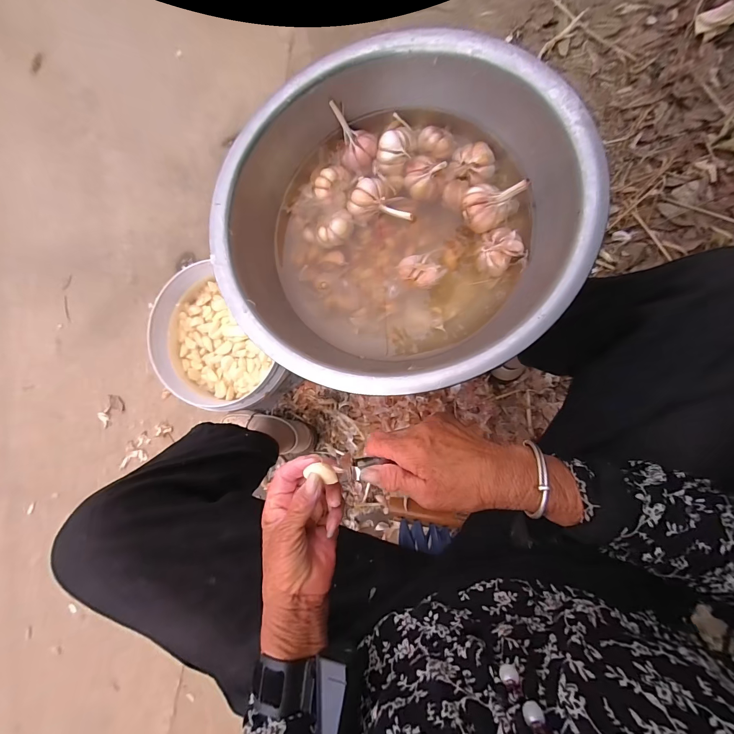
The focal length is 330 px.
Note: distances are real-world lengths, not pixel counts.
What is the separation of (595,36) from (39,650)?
2002mm

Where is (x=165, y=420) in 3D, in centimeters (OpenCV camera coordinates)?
(-52.4, 13.9, 86.7)

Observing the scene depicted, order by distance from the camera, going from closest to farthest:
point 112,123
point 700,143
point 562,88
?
point 562,88 → point 700,143 → point 112,123

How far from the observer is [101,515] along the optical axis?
343 millimetres

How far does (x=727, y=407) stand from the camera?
26.8 cm

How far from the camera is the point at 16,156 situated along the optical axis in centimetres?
99.7

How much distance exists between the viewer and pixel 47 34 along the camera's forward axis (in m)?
1.045

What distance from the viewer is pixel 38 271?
0.977m

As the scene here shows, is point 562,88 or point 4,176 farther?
point 4,176

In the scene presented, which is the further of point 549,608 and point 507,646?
point 549,608

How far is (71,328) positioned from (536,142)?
1.200 m

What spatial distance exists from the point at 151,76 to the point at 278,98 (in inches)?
37.86

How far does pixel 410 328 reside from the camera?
414mm

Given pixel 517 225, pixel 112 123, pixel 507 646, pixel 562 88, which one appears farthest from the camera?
pixel 112 123

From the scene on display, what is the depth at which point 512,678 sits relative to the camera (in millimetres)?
204

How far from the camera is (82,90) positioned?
1001mm

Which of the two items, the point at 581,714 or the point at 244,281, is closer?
the point at 581,714

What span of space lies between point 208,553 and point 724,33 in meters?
1.219

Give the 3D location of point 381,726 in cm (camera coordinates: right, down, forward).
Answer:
(1.0, 23.8, 22.1)

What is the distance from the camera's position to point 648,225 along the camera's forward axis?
0.676m

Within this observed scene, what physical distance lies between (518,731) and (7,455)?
4.446 ft

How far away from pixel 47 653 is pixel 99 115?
4.895 ft

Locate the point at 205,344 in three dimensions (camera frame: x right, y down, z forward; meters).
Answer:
(-0.314, -0.044, 0.648)
